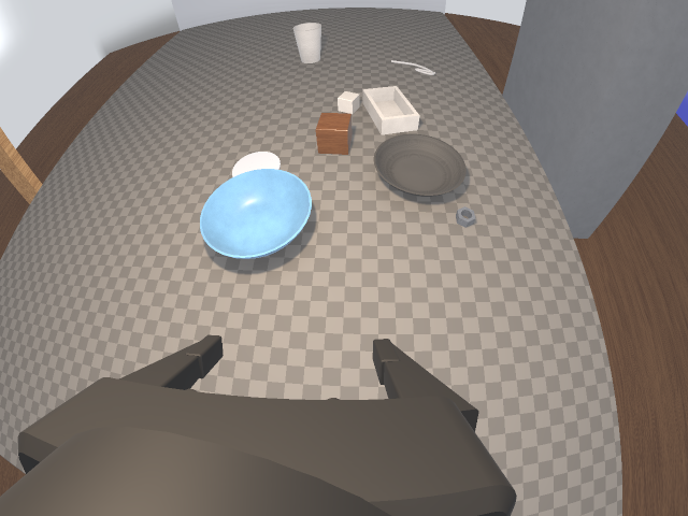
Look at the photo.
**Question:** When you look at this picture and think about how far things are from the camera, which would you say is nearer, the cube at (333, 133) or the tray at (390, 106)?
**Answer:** the cube

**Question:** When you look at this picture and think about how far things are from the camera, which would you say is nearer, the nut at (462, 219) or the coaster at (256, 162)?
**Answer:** the nut

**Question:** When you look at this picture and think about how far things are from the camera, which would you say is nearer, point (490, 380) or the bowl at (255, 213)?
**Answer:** point (490, 380)

